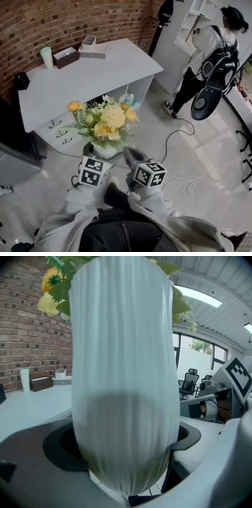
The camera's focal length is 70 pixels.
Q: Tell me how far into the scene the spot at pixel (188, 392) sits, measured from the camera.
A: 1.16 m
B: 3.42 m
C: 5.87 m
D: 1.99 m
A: D
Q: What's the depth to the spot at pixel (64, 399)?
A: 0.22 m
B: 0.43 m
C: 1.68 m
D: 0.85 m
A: B
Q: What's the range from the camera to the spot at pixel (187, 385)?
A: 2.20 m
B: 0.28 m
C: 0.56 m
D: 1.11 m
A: A
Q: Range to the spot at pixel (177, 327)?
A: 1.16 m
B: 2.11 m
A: B
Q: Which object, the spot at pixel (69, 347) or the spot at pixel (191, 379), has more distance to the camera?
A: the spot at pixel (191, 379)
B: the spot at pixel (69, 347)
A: A
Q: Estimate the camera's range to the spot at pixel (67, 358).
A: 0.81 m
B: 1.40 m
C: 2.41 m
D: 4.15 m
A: A
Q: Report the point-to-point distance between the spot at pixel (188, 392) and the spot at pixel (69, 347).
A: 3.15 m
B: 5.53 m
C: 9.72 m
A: A
